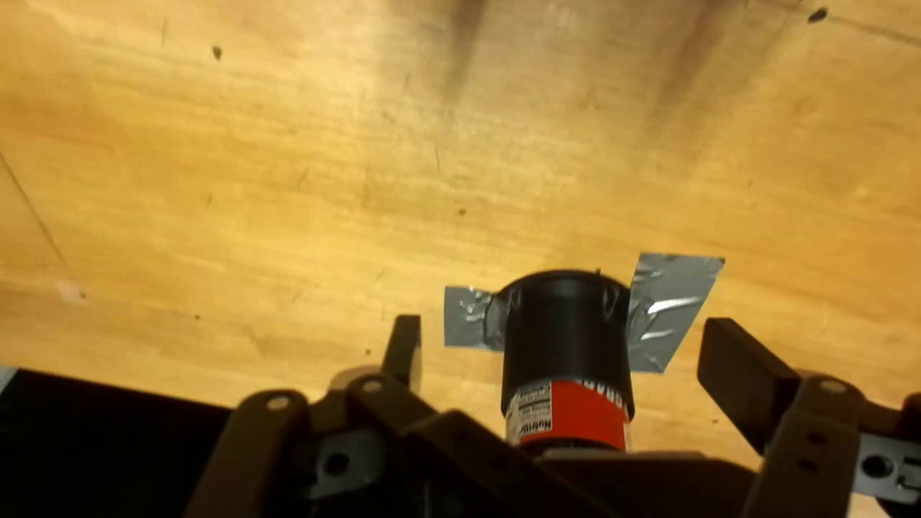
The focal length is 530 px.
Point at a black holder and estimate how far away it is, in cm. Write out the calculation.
Pixel: (565, 338)
Opposite edges: (504, 348), (625, 342)
Size in the image = √((625 - 504)² + (348 - 342)²) = 121 px
Physical size ≈ 7.4 cm
Distance from the camera = focal length · physical size / size in the image = 530 · 7.4 / 121 = 32.4 cm
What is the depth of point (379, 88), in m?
0.249
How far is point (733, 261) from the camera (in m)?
0.307
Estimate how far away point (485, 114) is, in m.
0.253
